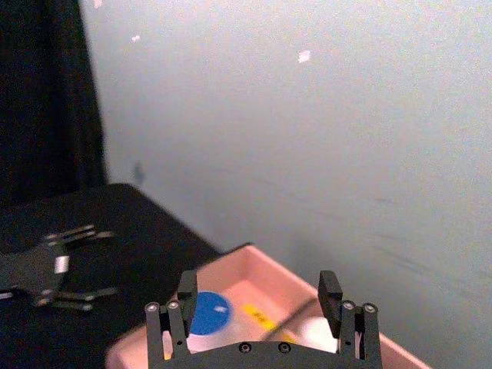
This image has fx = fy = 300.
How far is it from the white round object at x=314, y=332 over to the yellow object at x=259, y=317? About 0.158 m
